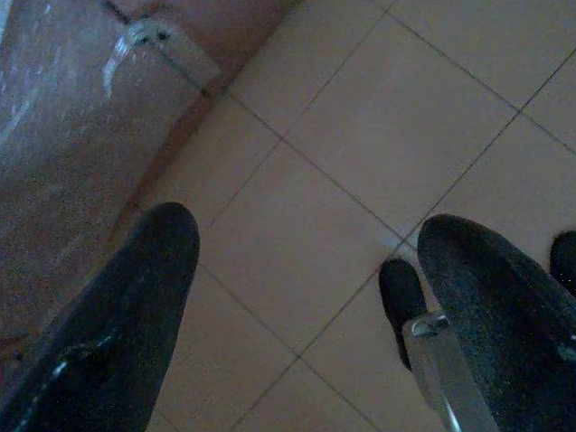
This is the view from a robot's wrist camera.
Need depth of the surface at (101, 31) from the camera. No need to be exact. That's 34 cm.
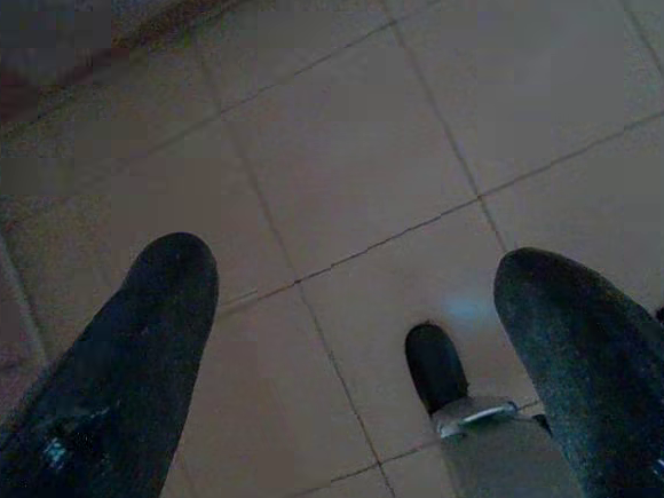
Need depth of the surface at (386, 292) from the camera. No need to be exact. That's 70 cm.
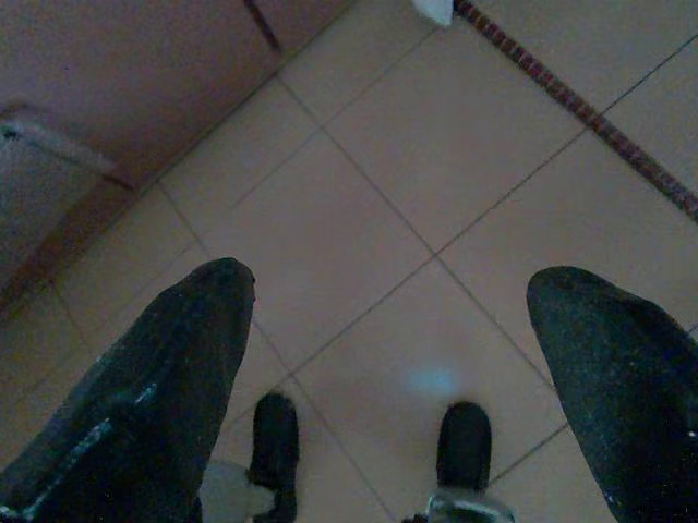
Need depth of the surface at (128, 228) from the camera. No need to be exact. That's 87 cm.
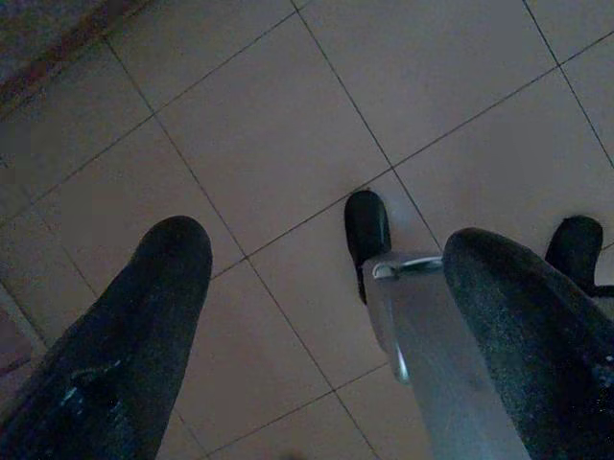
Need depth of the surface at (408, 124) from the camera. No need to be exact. That's 65 cm.
